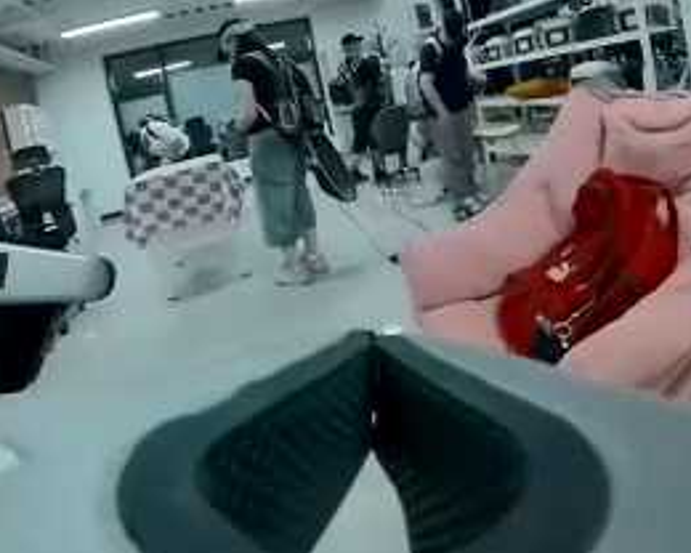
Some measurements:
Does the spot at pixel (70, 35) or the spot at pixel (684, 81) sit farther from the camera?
The spot at pixel (70, 35) is more distant.
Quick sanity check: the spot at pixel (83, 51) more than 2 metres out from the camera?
yes
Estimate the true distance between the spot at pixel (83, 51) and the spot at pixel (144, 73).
I get 0.93 metres.
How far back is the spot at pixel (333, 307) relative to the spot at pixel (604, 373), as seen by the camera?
My estimate is 1.67 metres.
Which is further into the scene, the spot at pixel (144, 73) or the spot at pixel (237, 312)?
The spot at pixel (144, 73).
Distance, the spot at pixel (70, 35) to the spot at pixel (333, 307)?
Roughly 4.84 metres.
